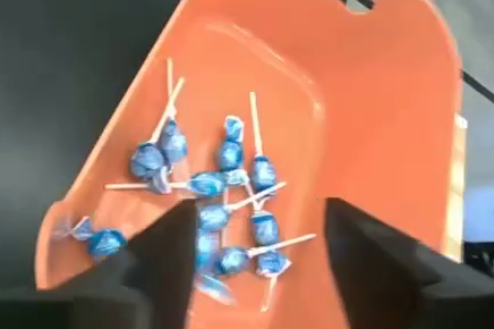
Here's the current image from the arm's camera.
| hand lateral shift for the thin white stick at column 179, row 86 | Left 0.044 m |
| pre-approach fingertip alignment for the orange bin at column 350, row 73 | Right 0.095 m, then up 0.010 m |
| the lollipop at column 232, row 260 target offset from fingertips | Left 0.005 m, then down 0.099 m, then forward 0.110 m |
| forward reach from the gripper tips to the orange bin | 0.215 m |
